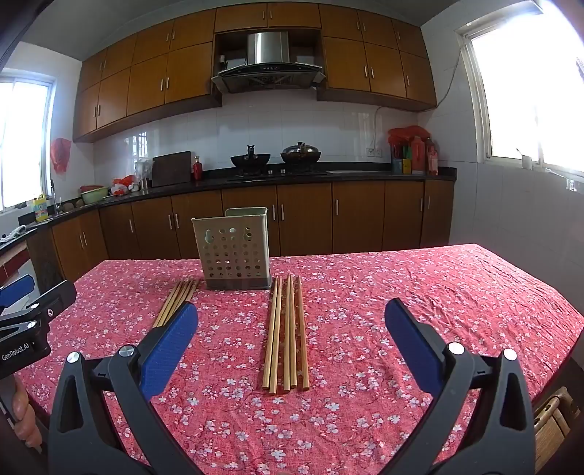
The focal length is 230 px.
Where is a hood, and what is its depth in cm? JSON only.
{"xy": [268, 68], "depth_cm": 133.1}
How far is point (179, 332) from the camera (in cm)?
8.6
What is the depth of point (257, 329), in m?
0.307
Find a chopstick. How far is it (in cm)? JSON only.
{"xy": [274, 292], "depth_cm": 39.7}
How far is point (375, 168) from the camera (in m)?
2.063
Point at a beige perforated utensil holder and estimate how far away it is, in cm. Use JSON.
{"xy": [232, 243], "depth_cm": 38.7}
